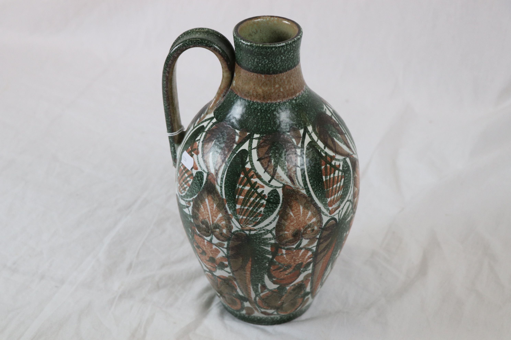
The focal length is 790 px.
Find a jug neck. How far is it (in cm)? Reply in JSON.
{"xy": [267, 59], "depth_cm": 69.8}
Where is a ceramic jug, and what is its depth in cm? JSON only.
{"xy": [262, 171], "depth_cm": 70.4}
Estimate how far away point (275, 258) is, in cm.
74.1
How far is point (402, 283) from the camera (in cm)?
90.1
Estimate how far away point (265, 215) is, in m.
0.713
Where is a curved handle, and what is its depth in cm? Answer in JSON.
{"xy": [169, 77], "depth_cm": 74.4}
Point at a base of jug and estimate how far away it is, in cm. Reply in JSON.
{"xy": [266, 318], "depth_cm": 84.0}
